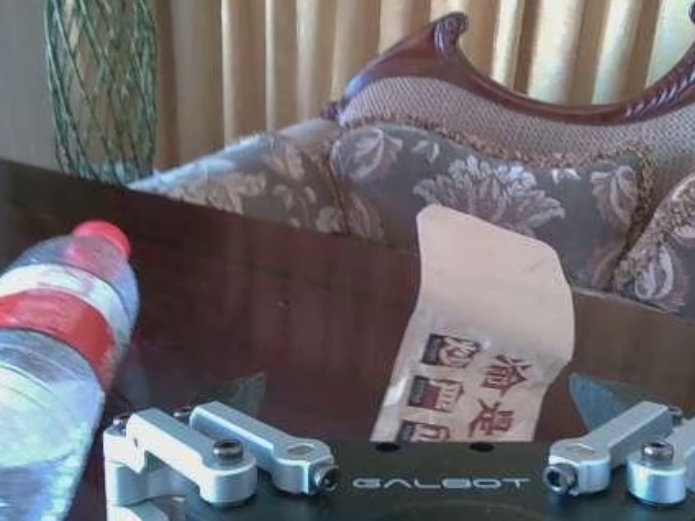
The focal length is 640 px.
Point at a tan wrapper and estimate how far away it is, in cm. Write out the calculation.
Pixel: (487, 341)
Endpoints: (409, 323), (569, 357)
Span in the image = sqrt((569 - 409)^2 + (357 - 323)^2) = 164 px
Real span: about 6.3 cm
Distance from the camera = focal length * real span / span in the image = 640 * 6.3 / 164 = 24.6 cm
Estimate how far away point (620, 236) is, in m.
1.305
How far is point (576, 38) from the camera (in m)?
1.938
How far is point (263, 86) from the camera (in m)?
2.434
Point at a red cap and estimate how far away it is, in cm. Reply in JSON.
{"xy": [102, 230], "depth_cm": 35.3}
